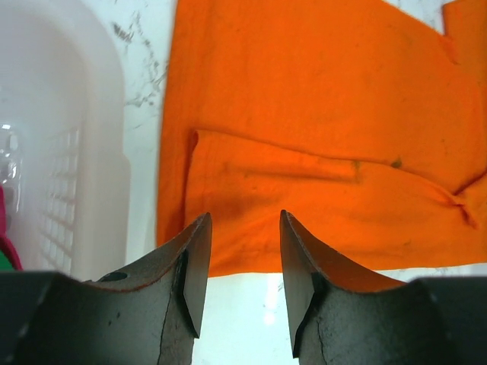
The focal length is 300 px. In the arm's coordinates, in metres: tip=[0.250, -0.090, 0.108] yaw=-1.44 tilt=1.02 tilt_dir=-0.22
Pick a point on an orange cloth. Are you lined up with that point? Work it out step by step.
Orange cloth: at (333, 112)
Where the gripper would land if lowered straight down: (188, 213)
Offset right in the image: about 0.153 m
Offset up in the image: about 0.100 m
Image right, in the arm's axes = (cos(yaw), sin(yaw)) = (cos(-1.44), sin(-1.44)) = (0.130, -0.991)
Image up, in the arm's axes = (-sin(yaw), cos(yaw)) = (0.991, 0.130)
Move = offset right * image right + offset up * image up = 0.153 * (0.130, -0.991) + 0.100 * (0.991, 0.130) = (0.119, -0.139) m
Goal = tip + move = (0.250, -0.090) + (0.119, -0.139) = (0.369, -0.229) m
Length of the move = sqrt(0.119^2 + (-0.139)^2) = 0.183 m
Lined up (within 0.02 m)? 0.183 >= 0.02, so no
